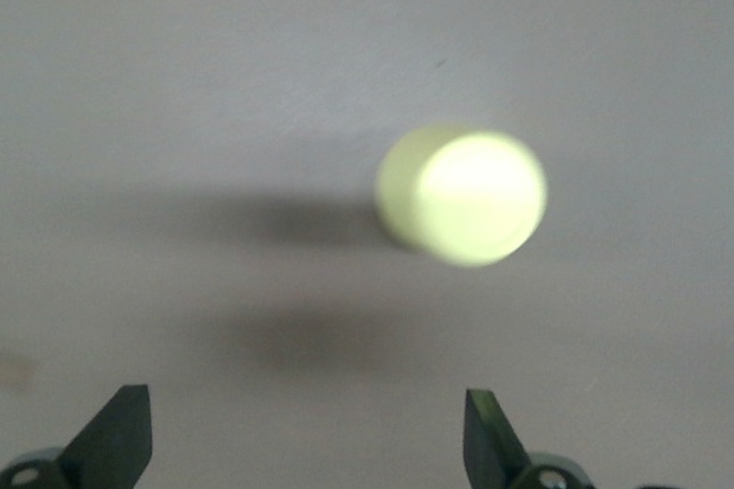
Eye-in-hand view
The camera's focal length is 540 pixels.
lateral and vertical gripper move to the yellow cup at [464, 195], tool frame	right 6 centimeters, then up 6 centimeters
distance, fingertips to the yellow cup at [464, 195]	11 centimeters
